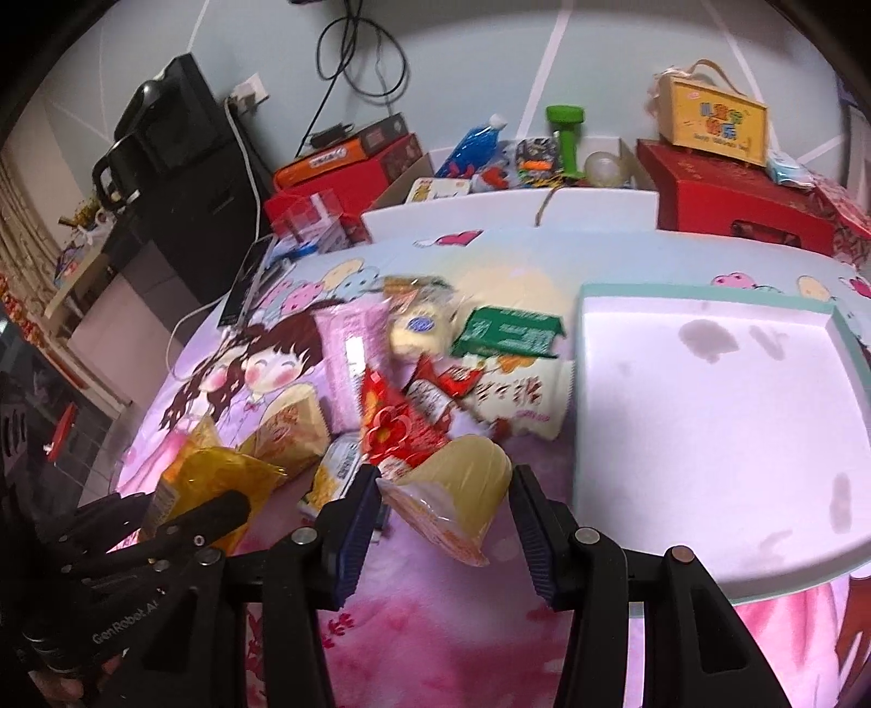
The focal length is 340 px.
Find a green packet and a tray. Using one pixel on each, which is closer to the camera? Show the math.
Green packet: pixel (509, 333), depth ≈ 24.1 cm
Tray: pixel (708, 414), depth ≈ 17.4 cm
Comparison: 17.4 < 24.1
Closer: tray
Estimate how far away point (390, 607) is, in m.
0.168
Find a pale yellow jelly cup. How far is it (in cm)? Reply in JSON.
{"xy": [458, 496], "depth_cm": 10.1}
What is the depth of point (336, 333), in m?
0.230
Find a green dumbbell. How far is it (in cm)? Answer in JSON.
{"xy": [566, 136], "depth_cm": 45.6}
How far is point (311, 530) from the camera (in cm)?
7.8
